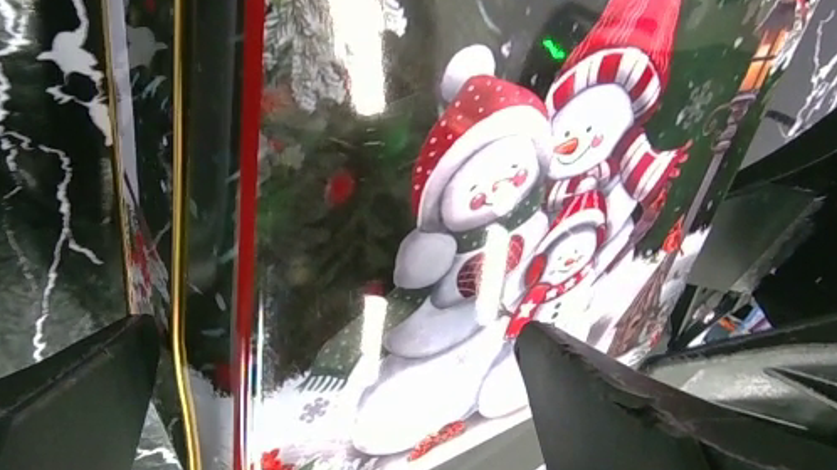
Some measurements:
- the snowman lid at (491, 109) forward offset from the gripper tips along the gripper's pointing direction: 1.3 cm
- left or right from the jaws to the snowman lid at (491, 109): right
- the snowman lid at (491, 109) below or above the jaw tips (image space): above
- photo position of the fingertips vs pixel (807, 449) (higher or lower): higher
